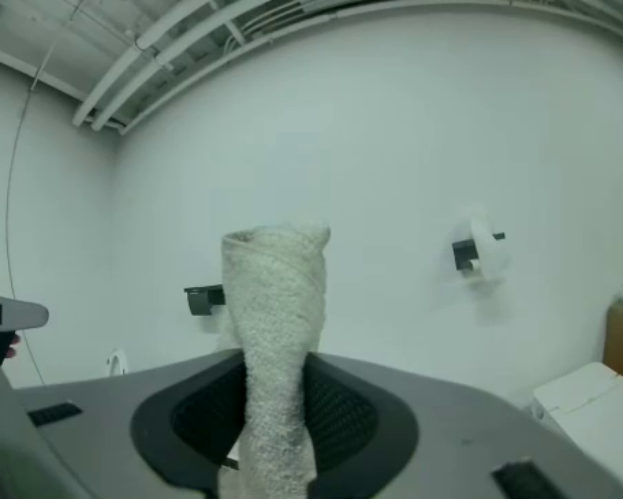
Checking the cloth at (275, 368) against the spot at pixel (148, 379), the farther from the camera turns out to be the cloth at (275, 368).
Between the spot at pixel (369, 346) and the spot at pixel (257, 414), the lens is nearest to the spot at pixel (257, 414).
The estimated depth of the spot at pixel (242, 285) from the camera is 10.1 cm.
